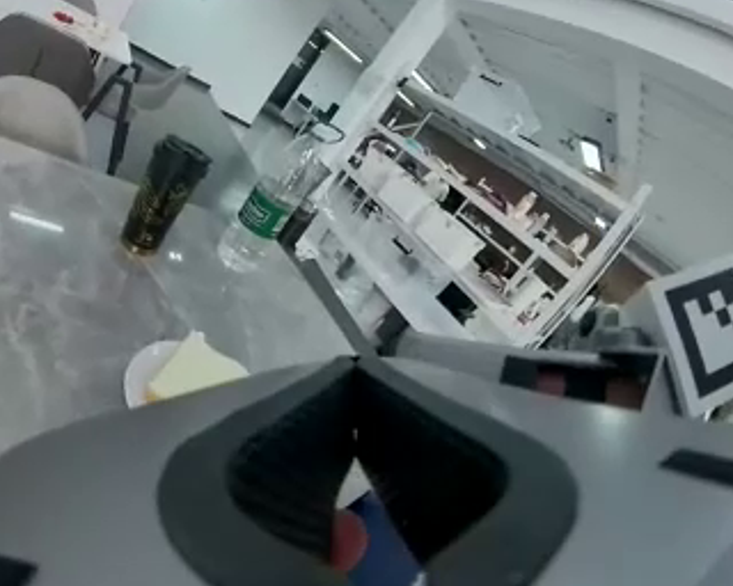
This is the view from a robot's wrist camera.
Input: pixel 601,62 vs pixel 658,72, which is further away
Output: Pixel 601,62
Input: Order pixel 301,191 and pixel 150,42 by distance to the camera: which is closest?
Output: Pixel 301,191
Input: Does pixel 374,159 lie farther from the camera than pixel 65,365?
Output: Yes
Input: How far into the scene is pixel 505,30, counting from the camera?
Output: 2.42 m
